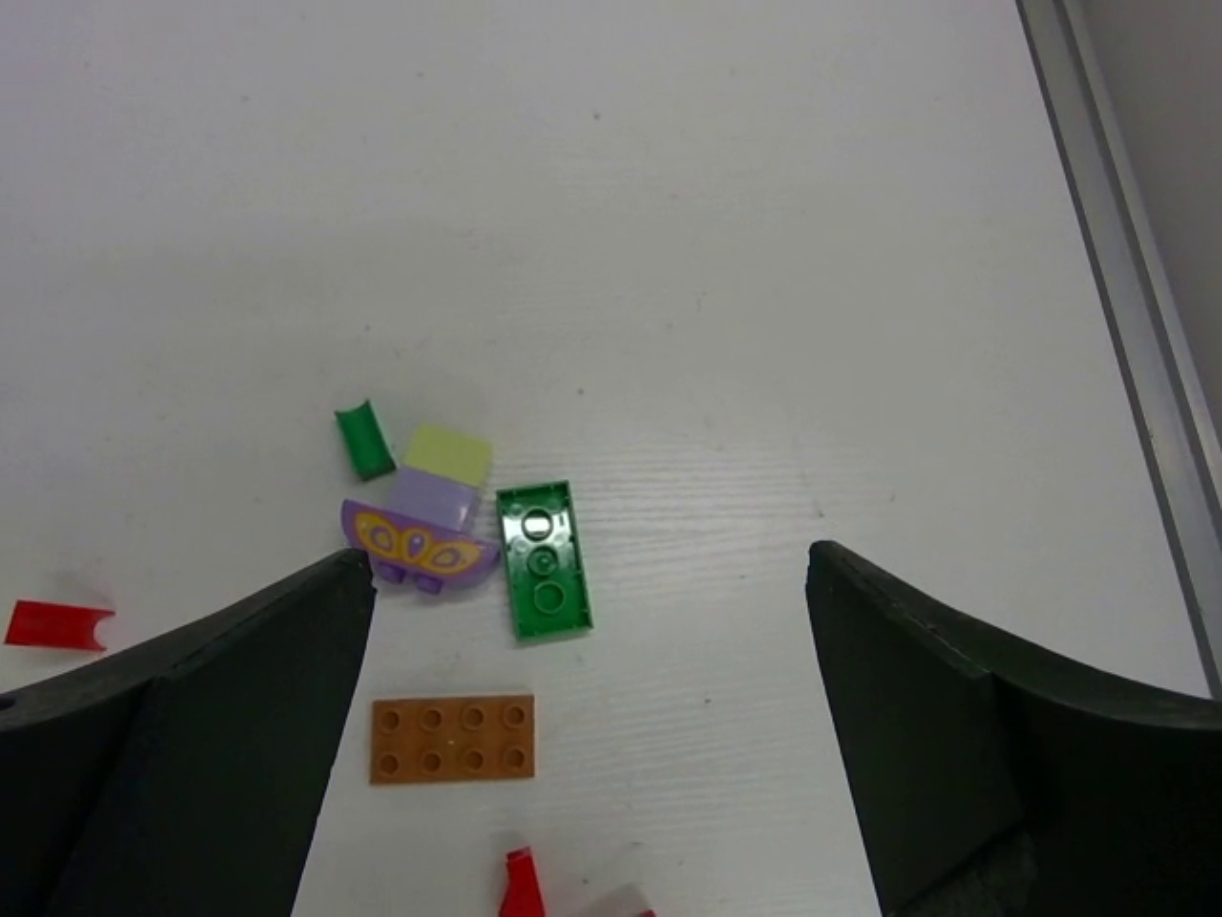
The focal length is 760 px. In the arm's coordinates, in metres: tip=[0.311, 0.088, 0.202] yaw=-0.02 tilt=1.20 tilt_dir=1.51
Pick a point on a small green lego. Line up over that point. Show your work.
Small green lego: pixel (548, 600)
Going straight down, the gripper lands at: (558, 646)
Offset right in the image ~ -0.004 m
Offset up in the image ~ 0.018 m
Image right, in the arm's axes = (cos(yaw), sin(yaw)) = (cos(-0.02), sin(-0.02)) = (1.000, -0.020)
Image up, in the arm's axes = (-sin(yaw), cos(yaw)) = (0.020, 1.000)
Move = offset right * image right + offset up * image up = -0.004 * (1.000, -0.020) + 0.018 * (0.020, 1.000) = (-0.004, 0.018) m
Target = tip + move = (0.311, 0.088) + (-0.004, 0.018) = (0.307, 0.106) m
Distance to move = sqrt((-0.004)**2 + 0.018**2) = 0.018 m
Lined up before the move (within 0.02 m)? 0.018 < 0.02, so yes
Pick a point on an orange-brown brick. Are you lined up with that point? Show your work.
Orange-brown brick: pixel (430, 740)
Going straight down, the gripper lands at: (558, 646)
Offset right in the image ~ -0.049 m
Offset up in the image ~ -0.037 m
Image right, in the arm's axes = (cos(yaw), sin(yaw)) = (cos(-0.02), sin(-0.02)) = (1.000, -0.020)
Image up, in the arm's axes = (-sin(yaw), cos(yaw)) = (0.020, 1.000)
Move = offset right * image right + offset up * image up = -0.049 * (1.000, -0.020) + (-0.037) * (0.020, 1.000) = (-0.050, -0.036) m
Target = tip + move = (0.311, 0.088) + (-0.050, -0.036) = (0.261, 0.052) m
Distance to move = sqrt((-0.050)**2 + (-0.036)**2) = 0.062 m
Lined up (within 0.02 m)? 0.062 >= 0.02, so no
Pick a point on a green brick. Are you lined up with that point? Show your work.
Green brick: pixel (447, 453)
Going straight down, the gripper lands at: (558, 646)
Offset right in the image ~ -0.046 m
Offset up in the image ~ 0.072 m
Image right, in the arm's axes = (cos(yaw), sin(yaw)) = (cos(-0.02), sin(-0.02)) = (1.000, -0.020)
Image up, in the arm's axes = (-sin(yaw), cos(yaw)) = (0.020, 1.000)
Move = offset right * image right + offset up * image up = -0.046 * (1.000, -0.020) + 0.072 * (0.020, 1.000) = (-0.045, 0.073) m
Target = tip + move = (0.311, 0.088) + (-0.045, 0.073) = (0.266, 0.161) m
Distance to move = sqrt((-0.045)**2 + 0.073**2) = 0.086 m
Lined up (within 0.02 m)? 0.086 >= 0.02, so no
